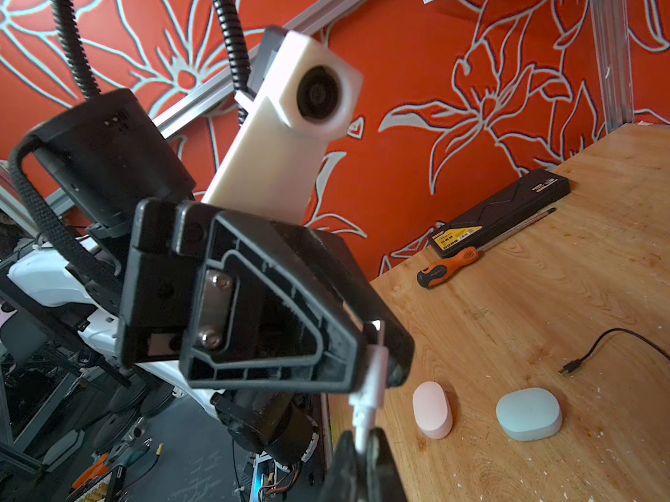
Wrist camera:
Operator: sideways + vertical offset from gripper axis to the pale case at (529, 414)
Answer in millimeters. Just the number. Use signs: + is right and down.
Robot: (+163, +180)
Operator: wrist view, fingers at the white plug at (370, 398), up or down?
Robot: up
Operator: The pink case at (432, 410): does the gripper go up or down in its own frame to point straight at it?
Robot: down
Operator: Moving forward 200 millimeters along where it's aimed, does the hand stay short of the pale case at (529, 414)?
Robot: No
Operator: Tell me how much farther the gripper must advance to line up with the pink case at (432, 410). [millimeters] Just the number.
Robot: 201
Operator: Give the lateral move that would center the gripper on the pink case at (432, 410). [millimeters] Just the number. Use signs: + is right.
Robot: +78
